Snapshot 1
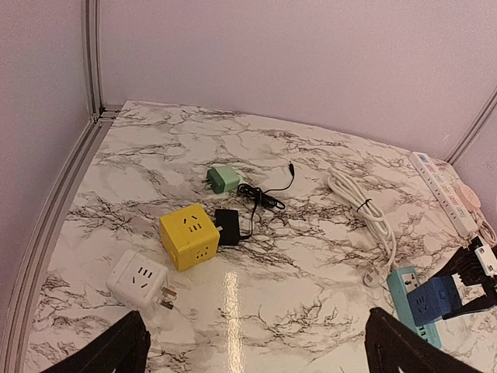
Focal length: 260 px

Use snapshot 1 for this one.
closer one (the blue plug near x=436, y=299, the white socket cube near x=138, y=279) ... The white socket cube.
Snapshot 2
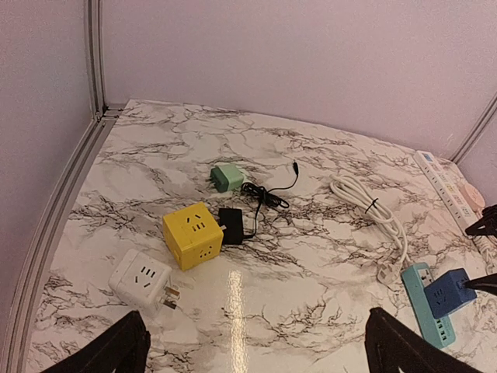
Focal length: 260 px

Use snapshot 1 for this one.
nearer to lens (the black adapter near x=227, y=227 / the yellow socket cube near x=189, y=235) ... The yellow socket cube.
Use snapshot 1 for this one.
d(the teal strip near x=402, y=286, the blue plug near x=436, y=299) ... 0.067 m.
